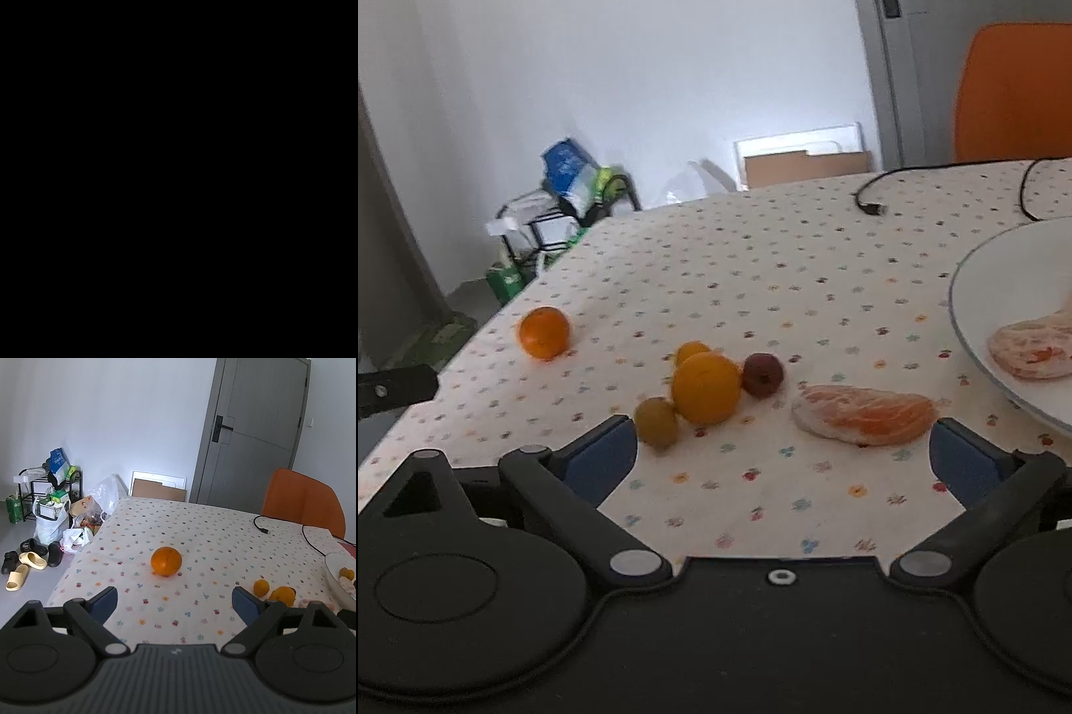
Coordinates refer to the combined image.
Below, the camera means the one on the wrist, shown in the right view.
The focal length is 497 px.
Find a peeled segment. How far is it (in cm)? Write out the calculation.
Pixel: (864, 412)
Endpoints: (861, 446), (867, 388)
Span in pixels = sqrt((867 - 861)^2 + (446 - 388)^2) = 58 px
Real span ≈ 2.8 cm
Depth = focal length * real span / span in pixels = 497 * 2.8 / 58 = 24.0 cm
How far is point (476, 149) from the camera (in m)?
1.951
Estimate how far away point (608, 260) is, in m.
0.498
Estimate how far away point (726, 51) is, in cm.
158.3
